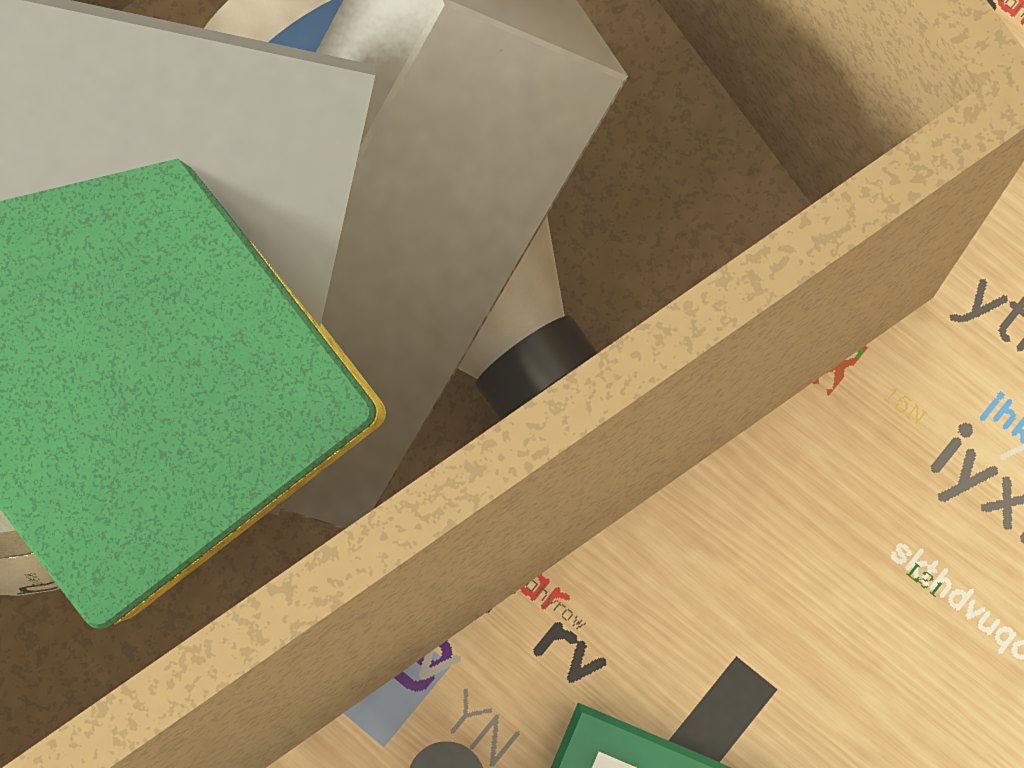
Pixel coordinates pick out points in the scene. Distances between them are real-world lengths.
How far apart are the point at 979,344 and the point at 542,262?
0.398 ft

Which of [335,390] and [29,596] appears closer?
[335,390]

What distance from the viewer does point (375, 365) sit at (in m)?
0.568

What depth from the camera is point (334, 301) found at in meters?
0.556

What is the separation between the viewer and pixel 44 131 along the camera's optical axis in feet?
1.622

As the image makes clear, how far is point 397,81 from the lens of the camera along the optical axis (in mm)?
532

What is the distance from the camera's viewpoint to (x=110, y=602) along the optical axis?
1.629ft

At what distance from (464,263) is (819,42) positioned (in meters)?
0.095

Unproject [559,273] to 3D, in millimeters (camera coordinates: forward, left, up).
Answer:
(658, -12, 29)

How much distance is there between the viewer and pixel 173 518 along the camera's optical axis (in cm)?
49.7

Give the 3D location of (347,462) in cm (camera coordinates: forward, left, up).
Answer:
(58.0, 3.8, -1.8)

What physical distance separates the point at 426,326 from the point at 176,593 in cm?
12.2

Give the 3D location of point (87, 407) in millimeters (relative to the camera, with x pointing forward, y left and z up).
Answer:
(497, 84, -5)

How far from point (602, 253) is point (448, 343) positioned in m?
0.100

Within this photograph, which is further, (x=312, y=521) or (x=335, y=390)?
(x=312, y=521)

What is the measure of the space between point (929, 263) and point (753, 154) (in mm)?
90

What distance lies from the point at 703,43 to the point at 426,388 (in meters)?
0.141

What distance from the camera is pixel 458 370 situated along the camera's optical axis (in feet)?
2.143

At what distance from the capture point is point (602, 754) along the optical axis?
620mm

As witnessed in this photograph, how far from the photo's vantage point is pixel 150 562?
496 millimetres

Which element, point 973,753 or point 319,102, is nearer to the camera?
point 319,102
